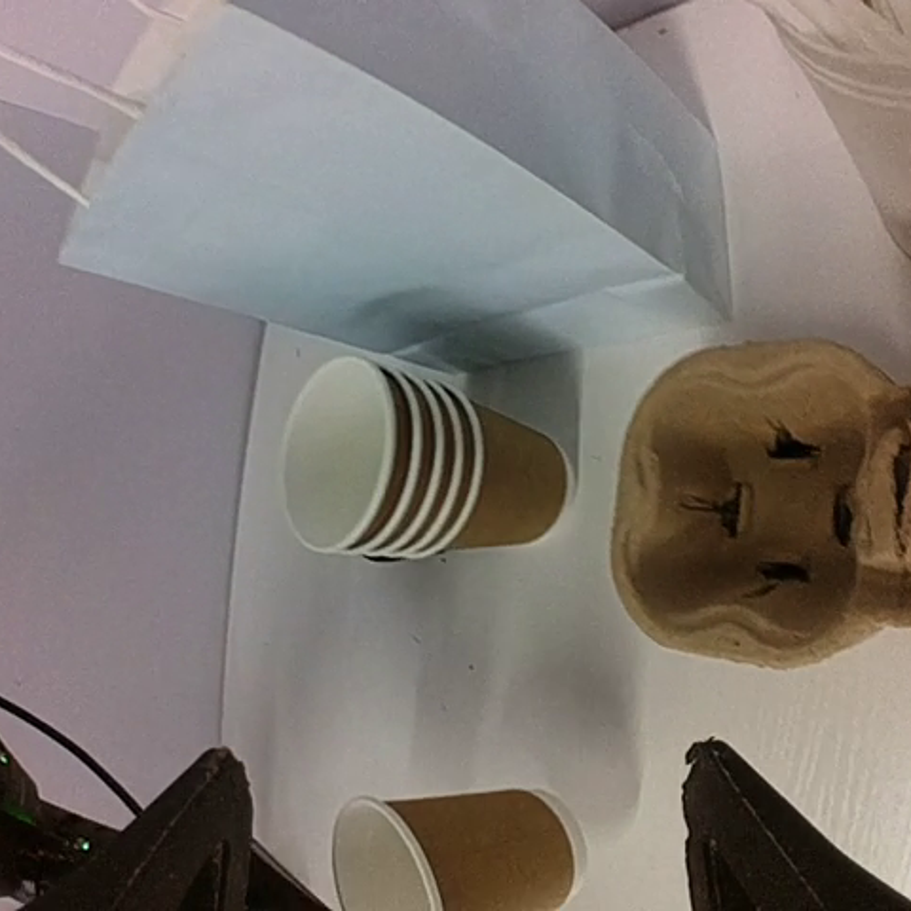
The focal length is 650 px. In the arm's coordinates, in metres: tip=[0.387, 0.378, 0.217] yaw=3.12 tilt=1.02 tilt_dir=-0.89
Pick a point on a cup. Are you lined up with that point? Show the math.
Cup: pixel (503, 849)
Spot straight below the gripper: (836, 659)
Gap right in the image ≈ -0.100 m
Gap up in the image ≈ -0.066 m
Image right, in the arm's axes = (cos(yaw), sin(yaw)) = (cos(3.12), sin(3.12)) = (-1.000, 0.022)
Image up, in the arm's axes = (-sin(yaw), cos(yaw)) = (-0.022, -1.000)
Move = gap right × image right + gap up × image up = -0.100 × (-1.000, 0.022) + (-0.066) × (-0.022, -1.000) = (0.101, 0.064) m
Goal = tip + move = (0.387, 0.378) + (0.101, 0.064) = (0.488, 0.442) m
Length of the move = √(0.101² + 0.064²) = 0.120 m
Lined up (within 0.02 m)? 0.120 ≥ 0.02, so no
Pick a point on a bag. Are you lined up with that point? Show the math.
Bag: pixel (465, 185)
Spot straight below the gripper: (836, 659)
Gap right in the image ≈ -0.054 m
Gap up in the image ≈ 0.168 m
Image right, in the arm's axes = (cos(yaw), sin(yaw)) = (cos(3.12), sin(3.12)) = (-1.000, 0.022)
Image up, in the arm's axes = (-sin(yaw), cos(yaw)) = (-0.022, -1.000)
Move = gap right × image right + gap up × image up = -0.054 × (-1.000, 0.022) + 0.168 × (-0.022, -1.000) = (0.050, -0.169) m
Goal = tip + move = (0.387, 0.378) + (0.050, -0.169) = (0.437, 0.209) m
Length of the move = √(0.050² + (-0.169)²) = 0.176 m
Lined up (within 0.02 m)? 0.176 ≥ 0.02, so no
